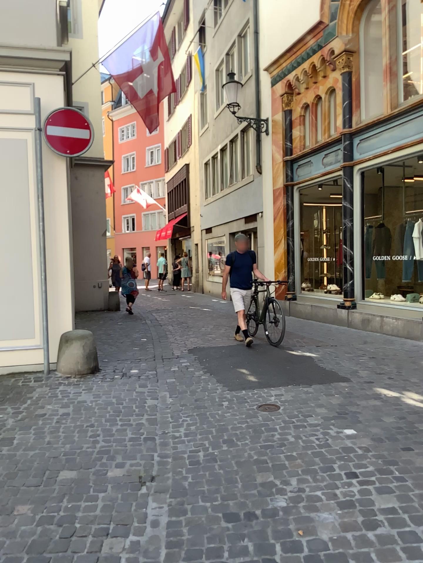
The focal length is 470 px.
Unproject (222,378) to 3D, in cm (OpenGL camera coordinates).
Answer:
(11, -105, -495)

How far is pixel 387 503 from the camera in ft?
8.08

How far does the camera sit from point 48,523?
2391mm

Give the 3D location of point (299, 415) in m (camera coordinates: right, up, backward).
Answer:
(0.71, -1.10, -3.78)

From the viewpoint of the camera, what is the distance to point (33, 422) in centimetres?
377

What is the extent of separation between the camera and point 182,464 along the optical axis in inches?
120

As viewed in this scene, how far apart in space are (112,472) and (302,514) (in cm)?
121

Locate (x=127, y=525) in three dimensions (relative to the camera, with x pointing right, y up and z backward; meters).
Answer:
(-0.43, -1.26, -2.38)

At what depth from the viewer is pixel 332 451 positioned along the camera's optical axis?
312cm

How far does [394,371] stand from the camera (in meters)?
4.92

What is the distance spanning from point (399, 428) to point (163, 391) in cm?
217

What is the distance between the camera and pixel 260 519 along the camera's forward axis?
2.39 meters

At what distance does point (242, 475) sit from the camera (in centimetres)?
285

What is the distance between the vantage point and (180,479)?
2.84 meters
